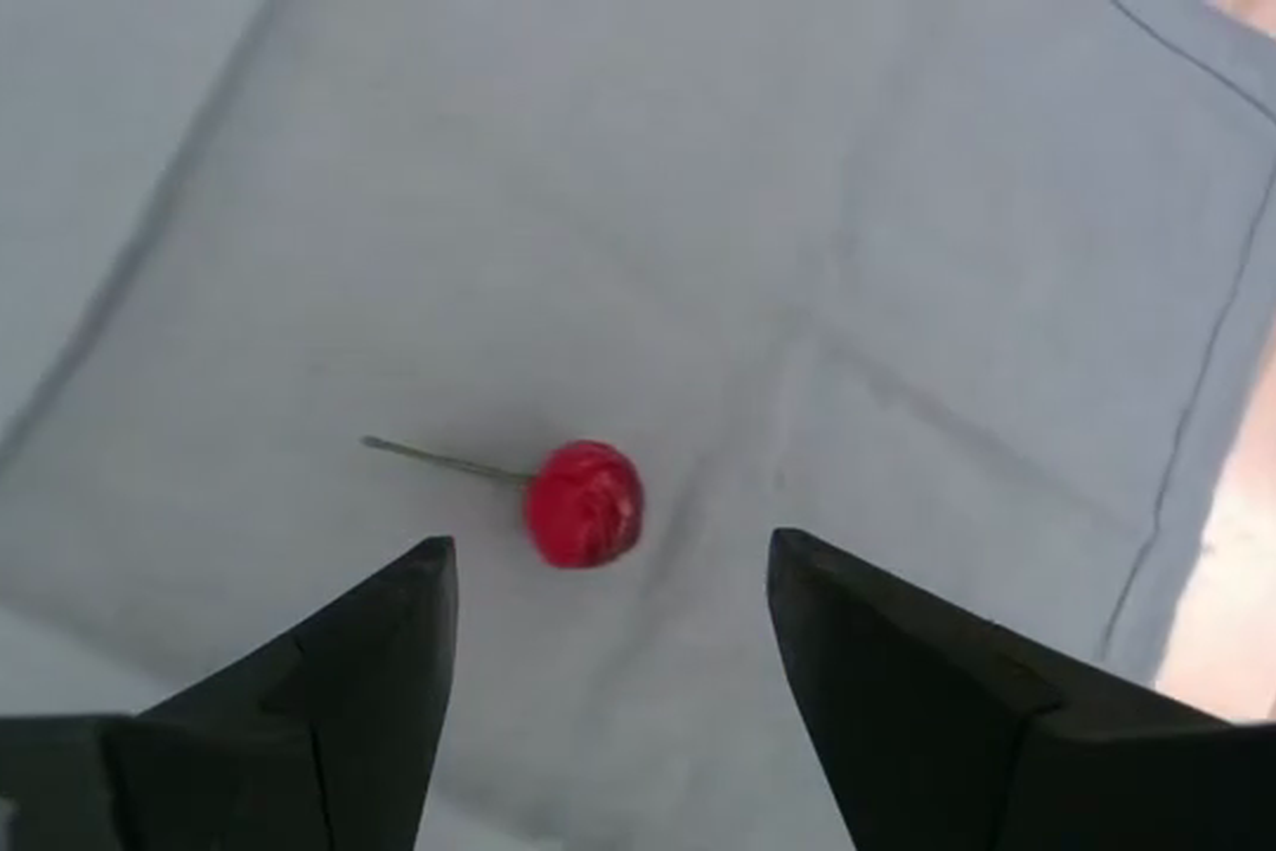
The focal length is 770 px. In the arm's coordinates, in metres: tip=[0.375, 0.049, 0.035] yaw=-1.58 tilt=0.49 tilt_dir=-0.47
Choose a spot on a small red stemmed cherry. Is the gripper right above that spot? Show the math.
Small red stemmed cherry: pixel (582, 502)
Where the gripper would land: (561, 554)
Gap right in the image ≈ 0.003 m
Gap up in the image ≈ 0.009 m
Image right, in the arm's axes = (cos(yaw), sin(yaw)) = (cos(-1.58), sin(-1.58)) = (-0.009, -1.000)
Image up, in the arm's axes = (-sin(yaw), cos(yaw)) = (1.000, -0.009)
Move = gap right × image right + gap up × image up = 0.003 × (-0.009, -1.000) + 0.009 × (1.000, -0.009) = (0.009, -0.003) m
New position = tip + move = (0.375, 0.049) + (0.009, -0.003) = (0.384, 0.046) m
Length of the move = √(0.009² + (-0.003)²) = 0.009 m
Lined up (within 0.02 m)? 0.009 < 0.02, so yes
